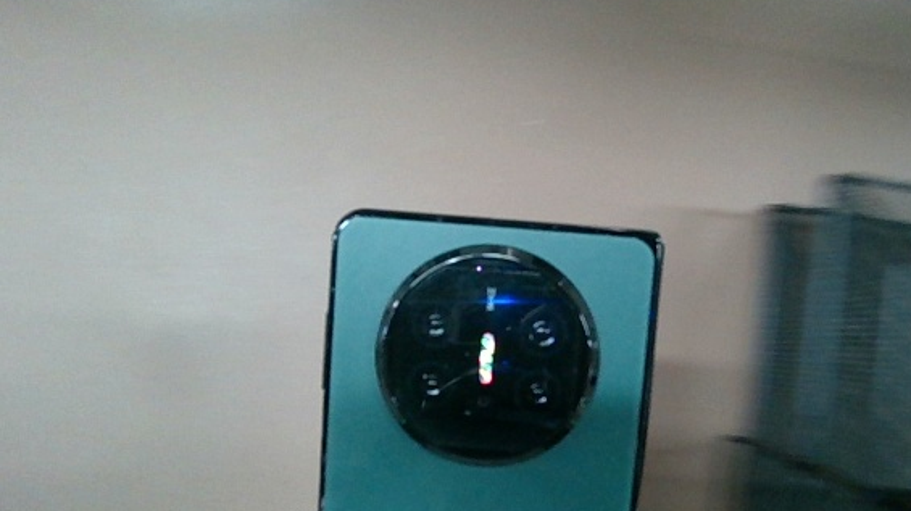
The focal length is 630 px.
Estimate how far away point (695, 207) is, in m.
0.348
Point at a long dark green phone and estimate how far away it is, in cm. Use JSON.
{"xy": [486, 456], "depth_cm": 13.4}
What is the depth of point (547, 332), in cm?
13.1
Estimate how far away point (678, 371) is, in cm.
34.1
